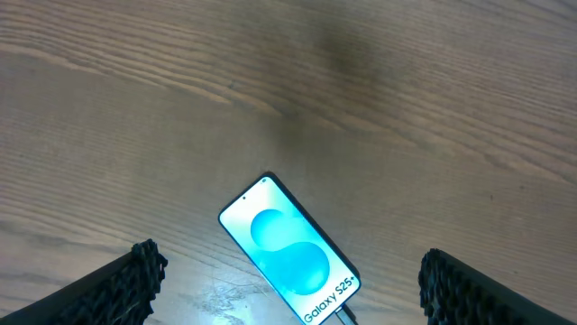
Would you say the phone is left or right of the gripper?

Right.

Forward distance along the gripper's pointing direction, fingertips to the phone? Answer in centimeters.

16 centimetres.

